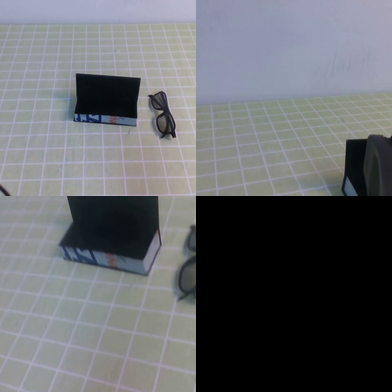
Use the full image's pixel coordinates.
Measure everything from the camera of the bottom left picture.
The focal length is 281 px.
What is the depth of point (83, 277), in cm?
49.8
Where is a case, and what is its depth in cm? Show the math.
Pixel: (112, 223)
Edges: (64, 235), (159, 235)
Apparent size = 159 - 64 = 95 px
Actual size ~ 16.9 cm
Depth = focal length * actual size / apparent size = 281 * 16.9 / 95 = 50.0 cm
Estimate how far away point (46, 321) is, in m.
0.470
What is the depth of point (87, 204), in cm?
46.0
